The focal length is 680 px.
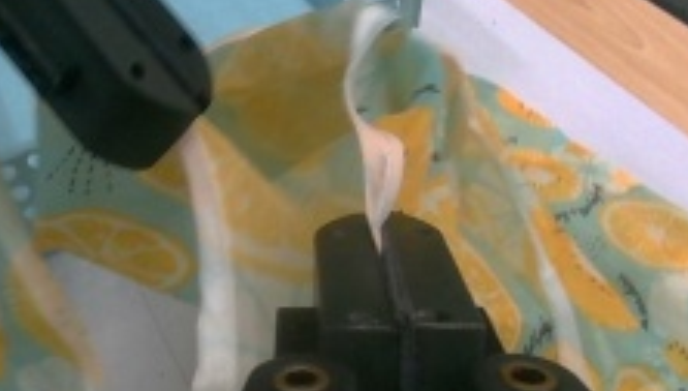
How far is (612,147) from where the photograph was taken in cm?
37.8

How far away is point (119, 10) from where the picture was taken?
113 mm

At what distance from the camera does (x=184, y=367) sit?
30.8 centimetres

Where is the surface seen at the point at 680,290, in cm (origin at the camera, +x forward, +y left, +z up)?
(30.4, -14.9, -4.2)

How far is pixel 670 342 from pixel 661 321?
10 millimetres

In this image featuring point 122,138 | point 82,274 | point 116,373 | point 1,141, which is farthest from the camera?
point 1,141

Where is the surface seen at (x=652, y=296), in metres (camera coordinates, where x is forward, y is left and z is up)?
(0.306, -0.138, -0.045)

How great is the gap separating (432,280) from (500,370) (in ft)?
0.067

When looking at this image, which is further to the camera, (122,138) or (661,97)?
(661,97)

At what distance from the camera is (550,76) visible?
16.52 inches

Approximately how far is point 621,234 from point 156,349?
228mm

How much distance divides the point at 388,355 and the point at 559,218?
273 millimetres

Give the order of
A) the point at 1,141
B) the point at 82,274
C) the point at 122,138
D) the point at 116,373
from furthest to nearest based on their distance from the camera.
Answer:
the point at 1,141 → the point at 82,274 → the point at 116,373 → the point at 122,138

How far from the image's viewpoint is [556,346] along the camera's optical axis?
28.4cm

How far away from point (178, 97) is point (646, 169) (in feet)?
1.042

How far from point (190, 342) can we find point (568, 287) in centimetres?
17.9

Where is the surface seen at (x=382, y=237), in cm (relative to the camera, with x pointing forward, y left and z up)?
(11.5, -0.6, -0.7)

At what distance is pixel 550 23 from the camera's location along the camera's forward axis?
48.0 centimetres

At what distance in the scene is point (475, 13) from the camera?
461 millimetres

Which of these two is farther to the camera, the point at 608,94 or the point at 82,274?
the point at 608,94

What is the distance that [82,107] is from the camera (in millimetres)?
114

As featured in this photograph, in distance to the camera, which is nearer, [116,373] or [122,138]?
[122,138]

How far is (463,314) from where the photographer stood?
0.269ft
